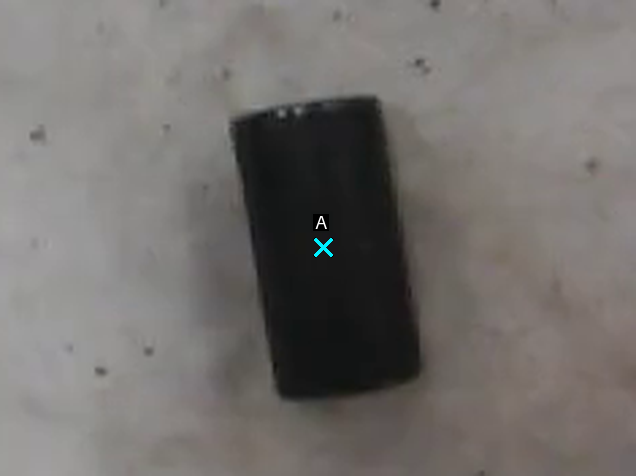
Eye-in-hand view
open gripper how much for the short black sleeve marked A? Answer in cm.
1.7
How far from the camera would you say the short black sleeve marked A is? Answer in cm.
14.8
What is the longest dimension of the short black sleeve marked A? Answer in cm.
3.3
